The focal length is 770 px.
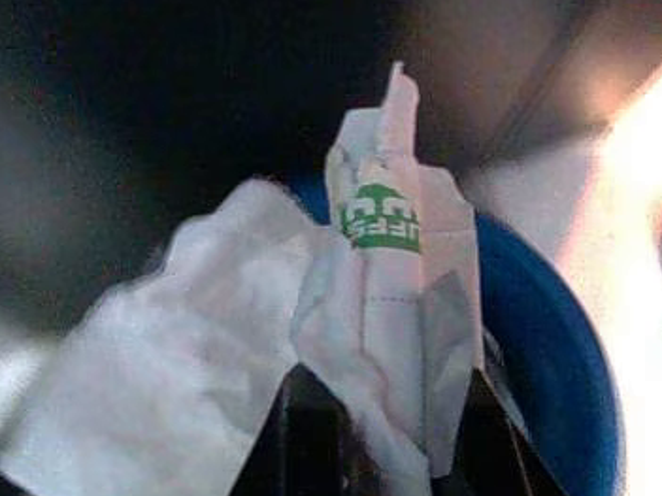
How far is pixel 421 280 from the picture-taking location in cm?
9.2

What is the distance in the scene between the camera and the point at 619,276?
2.417ft

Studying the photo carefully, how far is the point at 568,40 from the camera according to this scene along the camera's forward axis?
1.599ft

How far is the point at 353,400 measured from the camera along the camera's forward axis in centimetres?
8.3

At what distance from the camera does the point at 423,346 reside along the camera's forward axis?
89 millimetres

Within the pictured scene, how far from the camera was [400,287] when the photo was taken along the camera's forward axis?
0.299 ft

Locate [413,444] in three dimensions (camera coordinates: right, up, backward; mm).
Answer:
(9, -21, -81)

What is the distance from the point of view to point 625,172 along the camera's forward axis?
0.76 metres

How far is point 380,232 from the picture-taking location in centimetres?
9.6

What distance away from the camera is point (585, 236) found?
74.2cm
